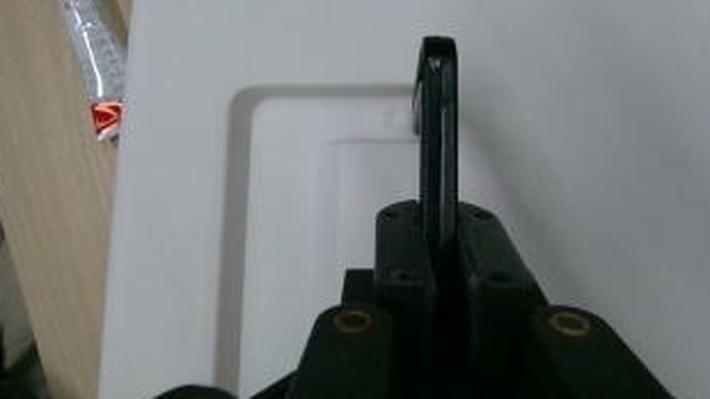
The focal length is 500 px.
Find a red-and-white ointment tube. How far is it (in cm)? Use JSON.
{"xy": [101, 51], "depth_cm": 26.6}
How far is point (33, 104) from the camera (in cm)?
28.0
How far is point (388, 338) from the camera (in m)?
0.067
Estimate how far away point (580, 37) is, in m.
0.171
